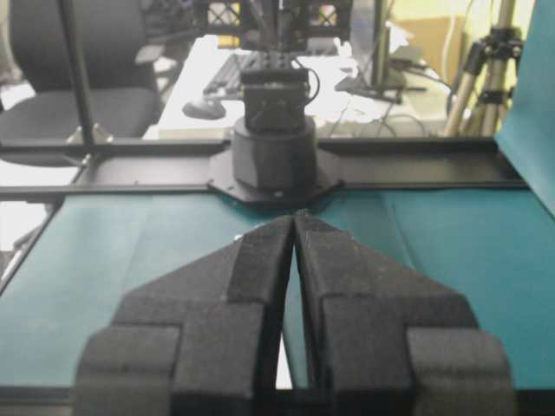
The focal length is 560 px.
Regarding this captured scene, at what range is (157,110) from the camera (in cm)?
187.7

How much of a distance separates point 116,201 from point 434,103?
80.9 cm

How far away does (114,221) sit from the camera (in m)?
0.741

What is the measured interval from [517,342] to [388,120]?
2.367 ft

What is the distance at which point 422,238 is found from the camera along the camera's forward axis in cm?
71.0

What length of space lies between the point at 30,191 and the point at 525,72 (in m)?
0.748

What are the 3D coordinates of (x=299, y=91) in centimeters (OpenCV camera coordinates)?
(3.5, -17.1, 77.2)

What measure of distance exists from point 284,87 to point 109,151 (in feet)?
1.125

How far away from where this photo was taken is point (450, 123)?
1.146m

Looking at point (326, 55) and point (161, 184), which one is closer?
point (161, 184)

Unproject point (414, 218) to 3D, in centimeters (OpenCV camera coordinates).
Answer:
(18.8, 0.4, 75.3)

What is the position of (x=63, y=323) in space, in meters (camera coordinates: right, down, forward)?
(-0.212, 0.108, 0.567)

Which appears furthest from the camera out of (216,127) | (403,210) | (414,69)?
(414,69)

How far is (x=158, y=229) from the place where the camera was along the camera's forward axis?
72.4 cm

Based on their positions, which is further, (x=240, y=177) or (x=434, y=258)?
(x=240, y=177)

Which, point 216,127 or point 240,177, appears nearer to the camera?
point 240,177

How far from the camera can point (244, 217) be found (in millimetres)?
751

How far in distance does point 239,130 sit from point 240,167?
0.053 metres

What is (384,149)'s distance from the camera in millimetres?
945

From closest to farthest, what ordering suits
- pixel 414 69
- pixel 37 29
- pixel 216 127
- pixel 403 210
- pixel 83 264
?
pixel 83 264, pixel 403 210, pixel 216 127, pixel 414 69, pixel 37 29

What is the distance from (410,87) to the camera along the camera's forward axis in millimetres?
1386

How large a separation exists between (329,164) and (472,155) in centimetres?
25.3

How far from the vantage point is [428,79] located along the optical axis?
4.671 ft
